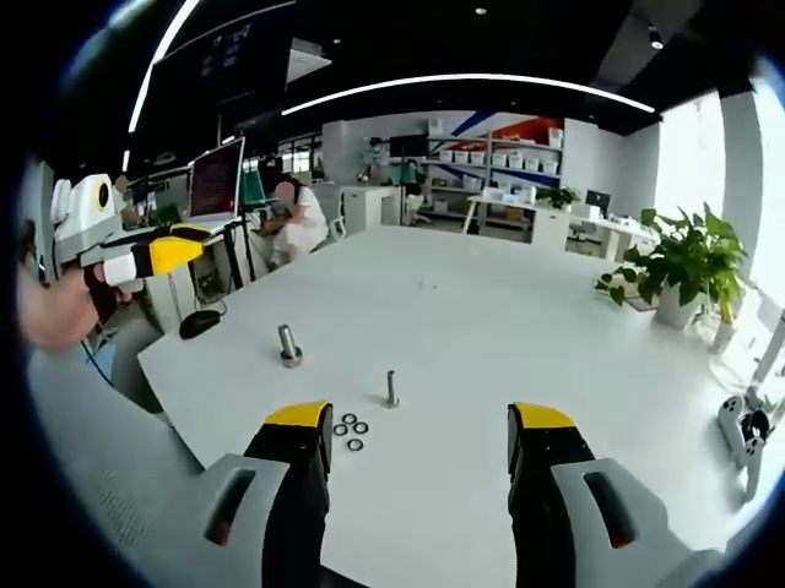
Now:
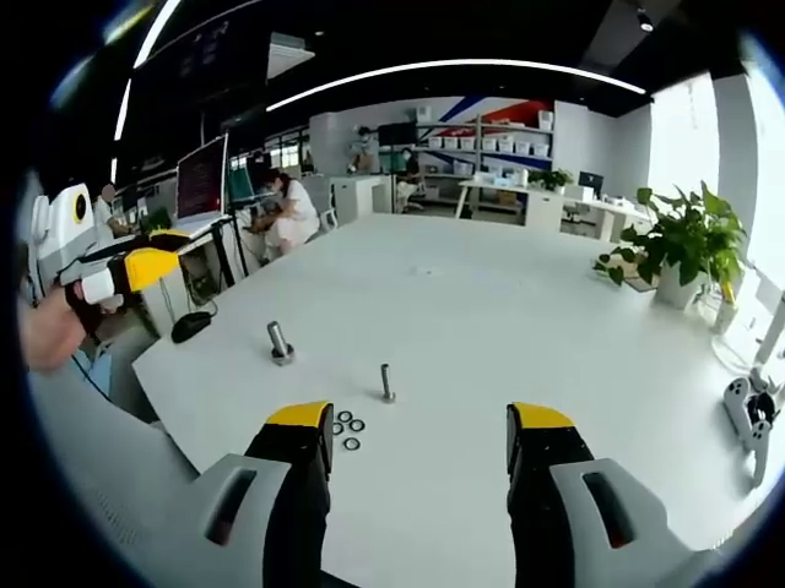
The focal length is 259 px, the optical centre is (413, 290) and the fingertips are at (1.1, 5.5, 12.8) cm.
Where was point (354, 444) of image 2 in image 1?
[357, 445]
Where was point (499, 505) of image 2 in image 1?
[500, 506]
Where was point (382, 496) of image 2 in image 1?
[382, 497]
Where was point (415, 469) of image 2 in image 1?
[416, 472]
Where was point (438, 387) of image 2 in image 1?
[441, 395]
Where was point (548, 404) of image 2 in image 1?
[549, 405]
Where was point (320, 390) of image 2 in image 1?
[326, 393]
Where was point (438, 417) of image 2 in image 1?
[440, 423]
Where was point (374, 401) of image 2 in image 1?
[378, 405]
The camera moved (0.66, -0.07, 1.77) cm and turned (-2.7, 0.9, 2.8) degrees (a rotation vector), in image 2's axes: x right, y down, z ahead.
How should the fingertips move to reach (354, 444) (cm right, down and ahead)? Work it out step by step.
In image 1: (357, 445)
Lens distortion: too large to triangulate
Depth by eye ~ 25.0 cm
Right of the camera ~ -6.7 cm
Down from the camera ~ 17.4 cm
Offset = (right, down, depth) - fingertips = (-6.7, 17.4, 25.0) - (1.1, 5.5, 12.8) = (-7.8, 11.9, 12.2) cm
Between the fingers? no
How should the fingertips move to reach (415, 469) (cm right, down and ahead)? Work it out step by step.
In image 1: (416, 472)
Lens distortion: too large to triangulate
Depth by eye ~ 22.4 cm
Right of the camera ~ 0.1 cm
Down from the camera ~ 18.8 cm
Offset = (right, down, depth) - fingertips = (0.1, 18.8, 22.4) - (1.1, 5.5, 12.8) = (-1.0, 13.3, 9.6) cm
Between the fingers? no
